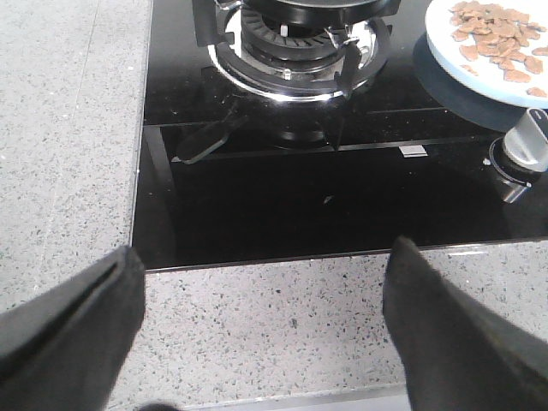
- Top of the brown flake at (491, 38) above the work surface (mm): 17
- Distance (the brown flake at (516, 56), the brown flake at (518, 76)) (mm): 31
